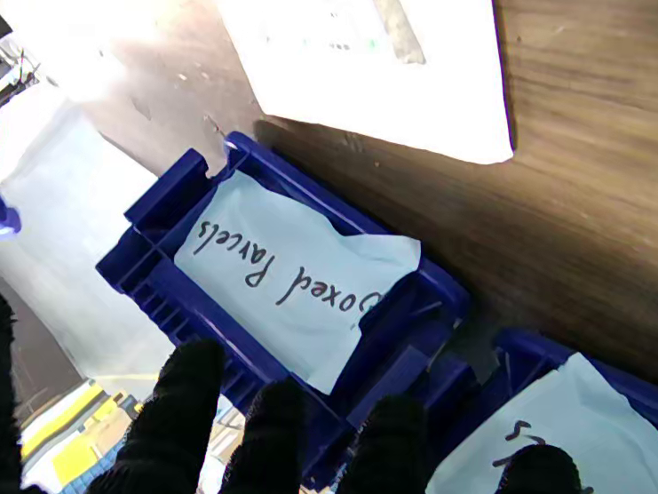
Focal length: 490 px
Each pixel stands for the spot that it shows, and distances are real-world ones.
Based on this photo, what's the distance between the point at 300,147 and the point at 495,365?
Answer: ~17.6 centimetres
How far does the point at 300,147 lie from the point of view of this shot?
Answer: ~31.4 centimetres
What's the camera-distance offset of the point at 126,306 beyond the point at 495,365?
Answer: ~41.4 centimetres
Does the gap between the lens and the point at 142,380 exceed 34 centimetres? Answer yes or no.
Answer: Yes
